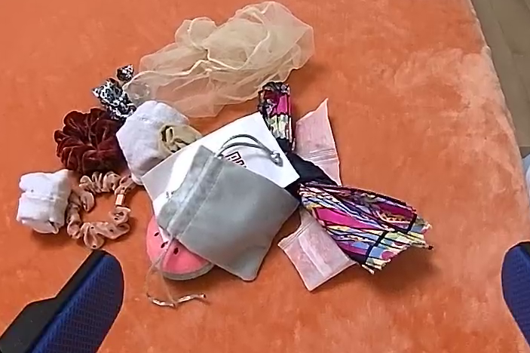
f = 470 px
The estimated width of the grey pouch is 80 millimetres.
